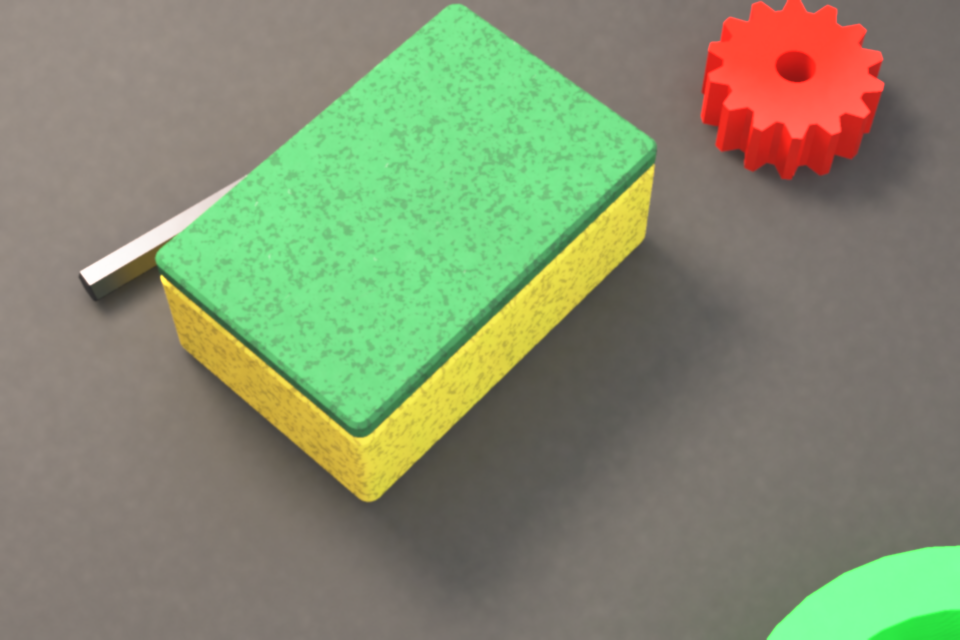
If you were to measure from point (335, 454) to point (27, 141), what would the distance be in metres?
0.120

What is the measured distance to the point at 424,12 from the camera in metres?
0.447

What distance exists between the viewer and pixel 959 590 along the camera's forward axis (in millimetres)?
344

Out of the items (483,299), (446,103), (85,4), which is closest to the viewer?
(483,299)

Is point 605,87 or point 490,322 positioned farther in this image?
point 605,87

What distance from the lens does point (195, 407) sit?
1.284 ft

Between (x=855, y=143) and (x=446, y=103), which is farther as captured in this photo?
(x=855, y=143)

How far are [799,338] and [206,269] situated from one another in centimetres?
13.2

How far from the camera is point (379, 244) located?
369 mm

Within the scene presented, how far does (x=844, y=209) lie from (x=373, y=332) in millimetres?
124

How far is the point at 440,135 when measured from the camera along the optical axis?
38.3 centimetres

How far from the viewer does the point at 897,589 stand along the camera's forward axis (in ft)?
1.129

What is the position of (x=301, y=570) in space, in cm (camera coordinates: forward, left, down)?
(37.2, 3.7, 5.2)

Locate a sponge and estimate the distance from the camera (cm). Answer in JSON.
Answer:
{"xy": [409, 247], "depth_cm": 36.8}

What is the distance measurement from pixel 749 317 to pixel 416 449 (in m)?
0.083

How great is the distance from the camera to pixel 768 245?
412 millimetres

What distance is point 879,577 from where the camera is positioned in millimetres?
345

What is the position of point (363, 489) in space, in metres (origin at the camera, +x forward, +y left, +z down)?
(0.373, 0.024, 0.035)
